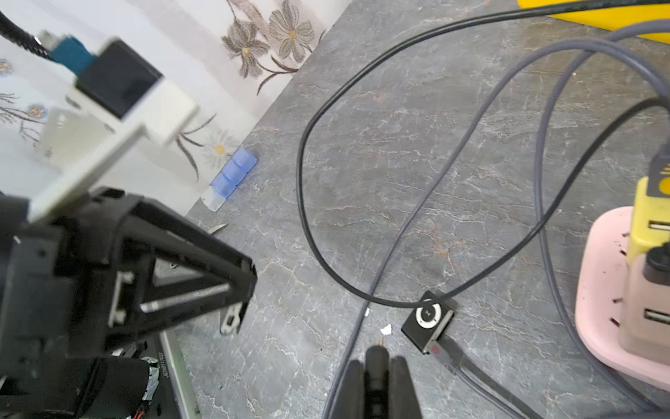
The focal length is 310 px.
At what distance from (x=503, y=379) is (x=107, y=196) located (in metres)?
0.281

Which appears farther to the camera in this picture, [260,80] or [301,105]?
[260,80]

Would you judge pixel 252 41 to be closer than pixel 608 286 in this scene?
No

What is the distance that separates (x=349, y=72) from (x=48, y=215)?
1.543 feet

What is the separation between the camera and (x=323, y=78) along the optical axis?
58.7 cm

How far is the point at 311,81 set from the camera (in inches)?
23.98

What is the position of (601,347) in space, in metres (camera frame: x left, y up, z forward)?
(-0.159, -0.076, 0.167)

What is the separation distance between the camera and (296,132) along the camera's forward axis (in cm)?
55.0

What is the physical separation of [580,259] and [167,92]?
0.952ft

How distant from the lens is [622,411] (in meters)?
0.169

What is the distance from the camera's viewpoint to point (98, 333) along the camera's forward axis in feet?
0.537

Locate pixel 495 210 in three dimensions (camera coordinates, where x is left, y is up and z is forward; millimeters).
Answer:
(-150, 0, 273)

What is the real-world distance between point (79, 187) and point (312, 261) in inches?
9.86

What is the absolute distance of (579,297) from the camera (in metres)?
0.184

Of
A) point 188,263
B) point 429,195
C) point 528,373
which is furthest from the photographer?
point 429,195

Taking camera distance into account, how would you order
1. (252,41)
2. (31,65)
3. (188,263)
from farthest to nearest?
(252,41), (31,65), (188,263)

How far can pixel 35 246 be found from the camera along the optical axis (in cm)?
14.9

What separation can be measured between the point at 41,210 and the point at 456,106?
1.196 ft

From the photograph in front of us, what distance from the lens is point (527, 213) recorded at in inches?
9.99

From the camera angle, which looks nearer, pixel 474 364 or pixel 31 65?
pixel 474 364

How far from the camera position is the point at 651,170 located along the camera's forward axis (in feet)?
0.450

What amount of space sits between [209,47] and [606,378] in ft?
2.387

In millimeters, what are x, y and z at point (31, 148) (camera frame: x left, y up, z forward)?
(481, 92, 560)
